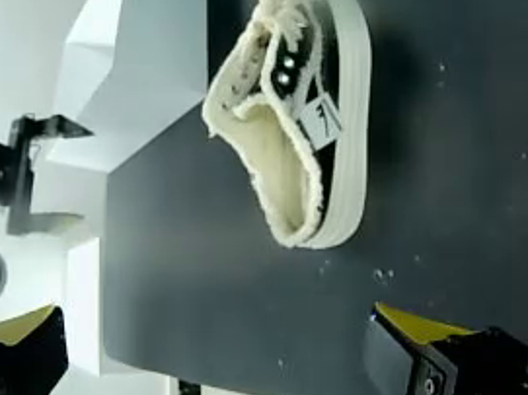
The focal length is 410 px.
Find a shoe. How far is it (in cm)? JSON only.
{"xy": [287, 96], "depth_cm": 29.2}
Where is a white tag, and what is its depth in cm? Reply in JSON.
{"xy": [318, 117], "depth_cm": 30.0}
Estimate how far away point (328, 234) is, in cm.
31.2
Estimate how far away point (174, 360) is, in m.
0.514
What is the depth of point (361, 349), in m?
0.289
